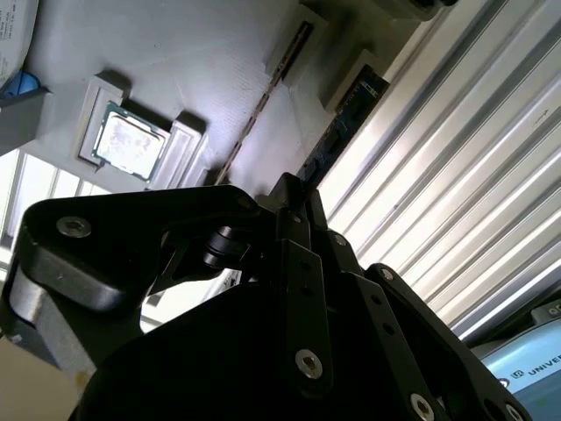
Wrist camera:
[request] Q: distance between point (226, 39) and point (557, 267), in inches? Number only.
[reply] 11.7
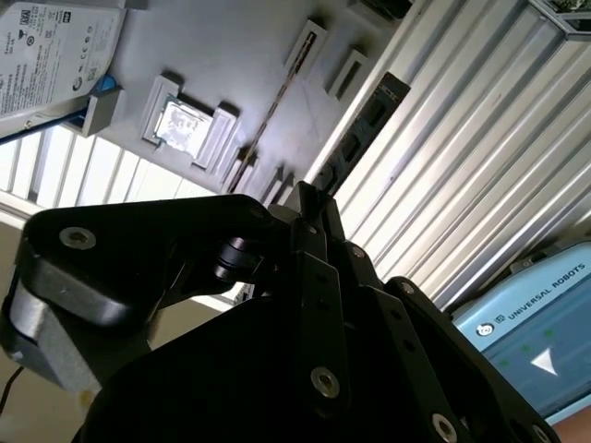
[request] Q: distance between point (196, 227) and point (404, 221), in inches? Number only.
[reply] 11.1
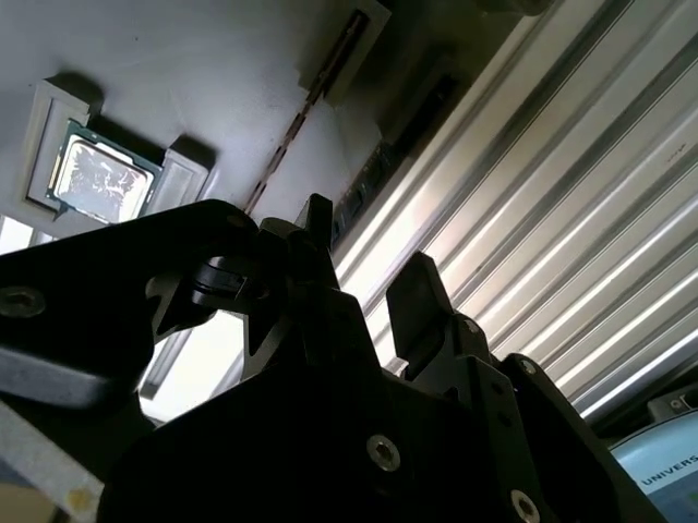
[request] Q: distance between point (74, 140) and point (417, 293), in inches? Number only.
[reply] 5.5
